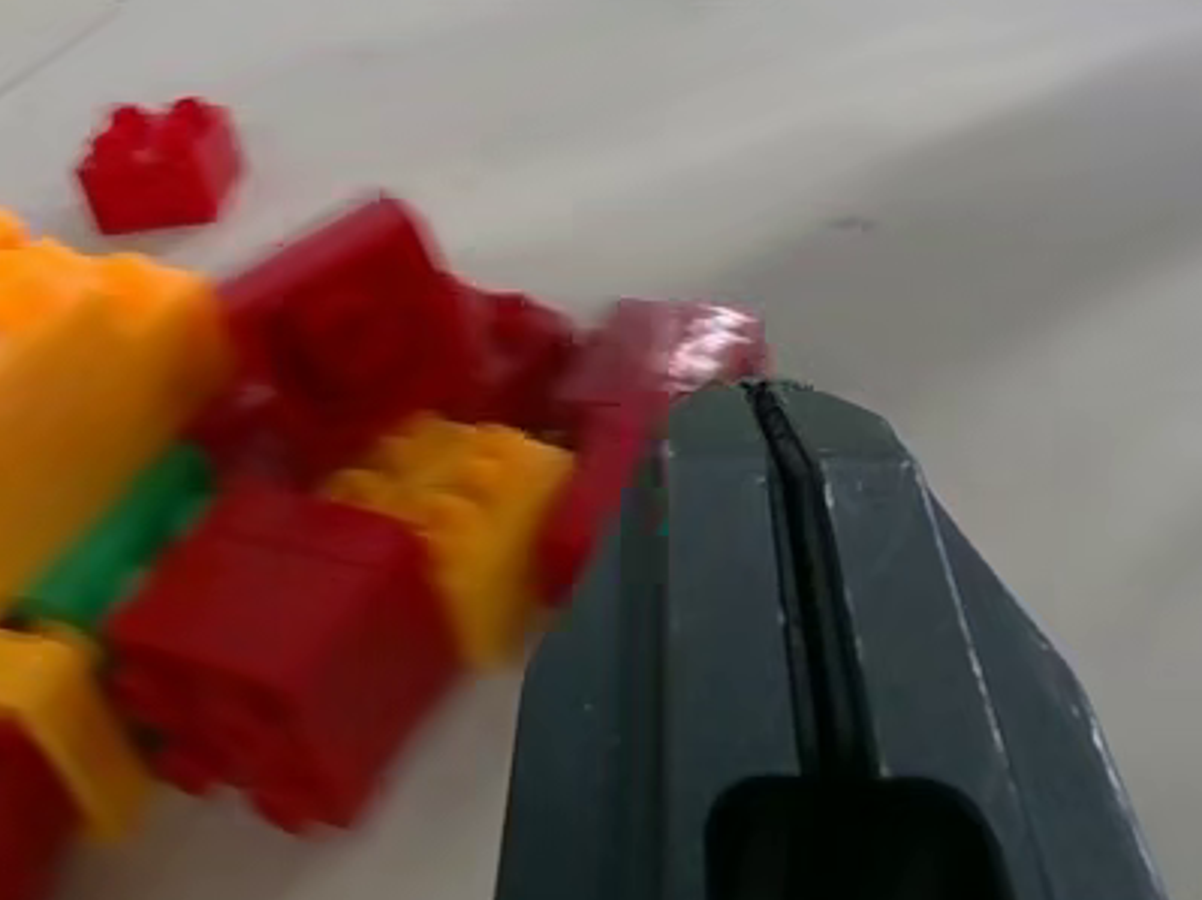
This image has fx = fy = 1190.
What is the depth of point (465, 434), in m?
0.188
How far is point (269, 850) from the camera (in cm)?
15.8
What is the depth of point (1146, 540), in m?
0.188
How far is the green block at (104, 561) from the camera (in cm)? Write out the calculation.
True span ≈ 3.3 cm
Endpoints: (48, 625), (200, 454)
Apparent span = √((200 - 48)² + (625 - 454)²) = 229 px
Distance = focal length × true span / apparent span = 1190 × 3.3 / 229 = 17.1 cm
